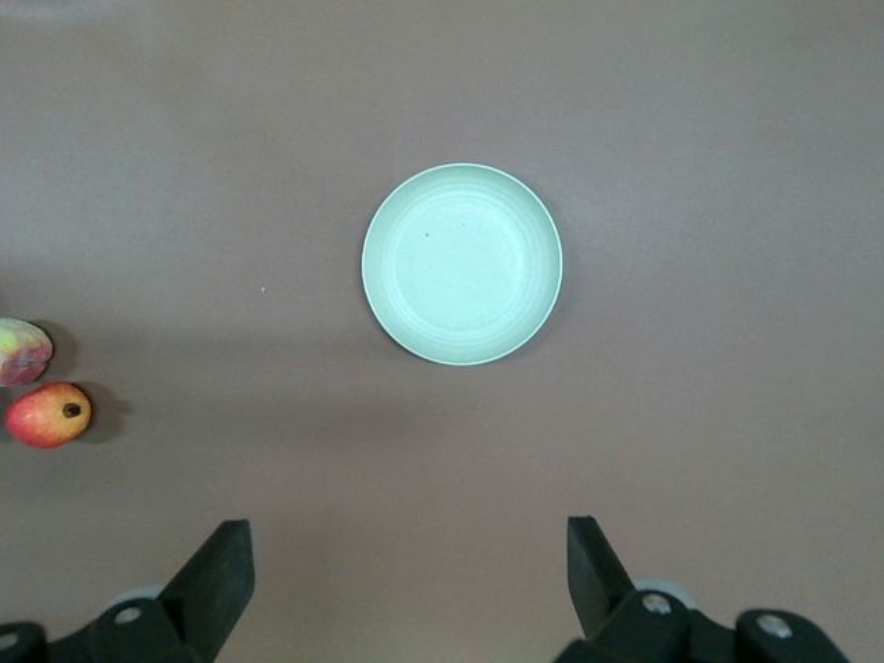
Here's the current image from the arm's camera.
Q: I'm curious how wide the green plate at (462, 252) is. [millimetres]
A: ~226 mm
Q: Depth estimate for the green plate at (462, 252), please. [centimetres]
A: ~61.9 cm
